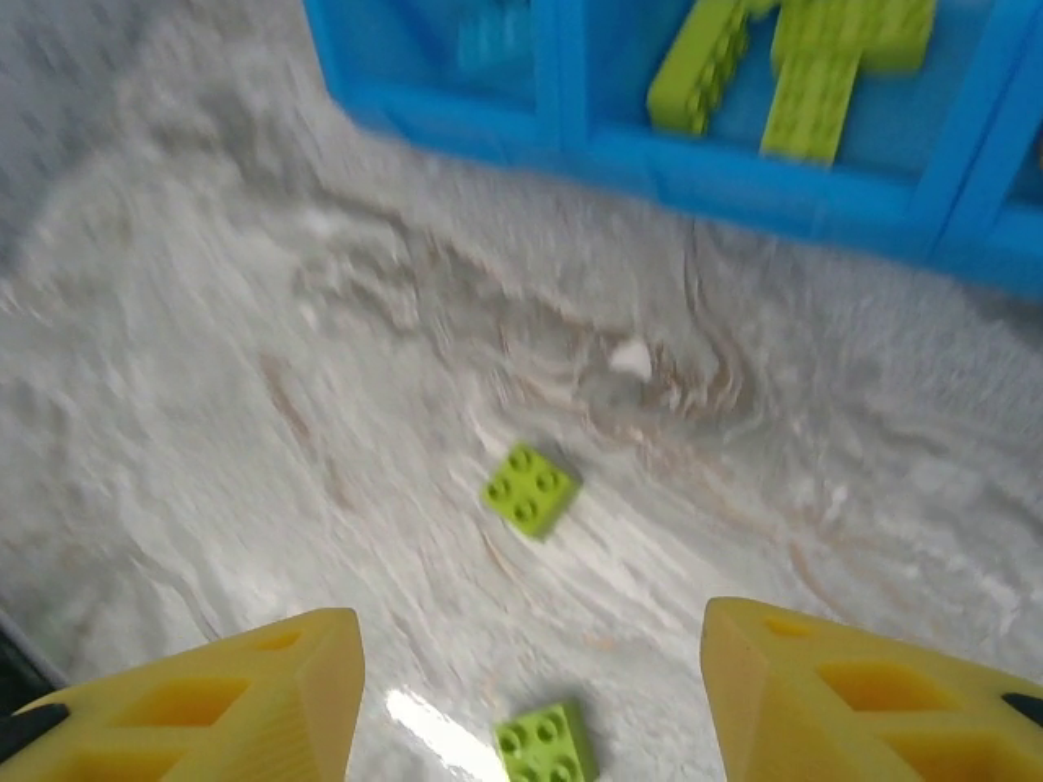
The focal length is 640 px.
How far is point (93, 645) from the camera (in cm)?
36.9
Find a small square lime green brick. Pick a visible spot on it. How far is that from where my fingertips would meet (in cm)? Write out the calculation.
Where the fingertips would meet: pixel (530, 632), depth ≈ 9.3 cm
Small square lime green brick: pixel (530, 489), depth ≈ 27.8 cm
Forward = object depth − fingertip depth = 27.8 − 9.3 = 18.5 cm
Right of the fingertips ≈ 0.2 cm
Down from the fingertips ≈ 0.7 cm
Total distance = √(forward² + right² + down²) = √(18.5² + 0.2² + 0.7²) = 18.5 cm
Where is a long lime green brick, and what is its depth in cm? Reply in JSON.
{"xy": [885, 31], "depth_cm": 27.6}
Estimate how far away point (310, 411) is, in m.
0.36
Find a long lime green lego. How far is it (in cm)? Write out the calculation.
Pixel: (817, 82)
Edge pixels: (775, 95), (844, 113)
Size in the image = √((844 − 775)² + (113 − 95)²) = 71 px
True size ≈ 3.1 cm
Depth = focal length × true size / size in the image = 640 × 3.1 / 71 = 27.9 cm
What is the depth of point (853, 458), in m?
0.25
